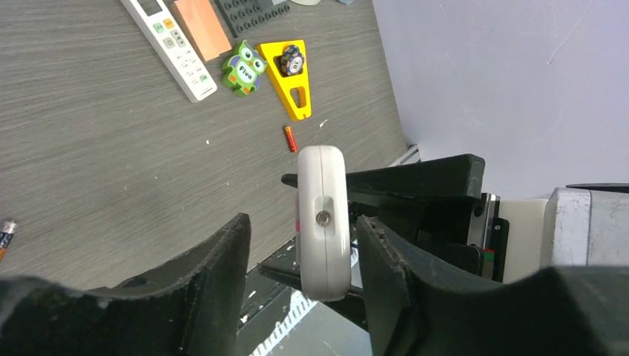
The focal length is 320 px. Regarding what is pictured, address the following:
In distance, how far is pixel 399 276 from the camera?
0.084 meters

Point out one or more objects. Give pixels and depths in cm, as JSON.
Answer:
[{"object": "red-orange battery", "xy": [289, 139], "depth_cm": 52.1}, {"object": "yellow wedge", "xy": [293, 81], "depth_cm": 51.9}]

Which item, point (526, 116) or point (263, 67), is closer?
point (263, 67)

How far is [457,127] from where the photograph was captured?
30.35 inches

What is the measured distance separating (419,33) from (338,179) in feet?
2.453

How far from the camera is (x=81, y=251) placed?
12.50 inches

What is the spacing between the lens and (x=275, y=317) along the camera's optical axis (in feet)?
1.605

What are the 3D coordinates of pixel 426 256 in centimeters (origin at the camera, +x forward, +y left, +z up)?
(9.5, -3.3, -2.3)

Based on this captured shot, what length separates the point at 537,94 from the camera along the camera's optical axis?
645mm

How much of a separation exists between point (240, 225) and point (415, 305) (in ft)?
0.242

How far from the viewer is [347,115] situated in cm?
64.6

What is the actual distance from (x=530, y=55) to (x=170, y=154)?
682 millimetres

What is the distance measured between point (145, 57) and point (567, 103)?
736 millimetres

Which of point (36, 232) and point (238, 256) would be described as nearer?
point (238, 256)

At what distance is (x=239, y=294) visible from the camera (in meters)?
0.122

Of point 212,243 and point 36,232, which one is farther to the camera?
point 36,232

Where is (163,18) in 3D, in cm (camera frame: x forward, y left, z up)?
(36.7, 17.5, 18.6)

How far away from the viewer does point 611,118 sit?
591 mm
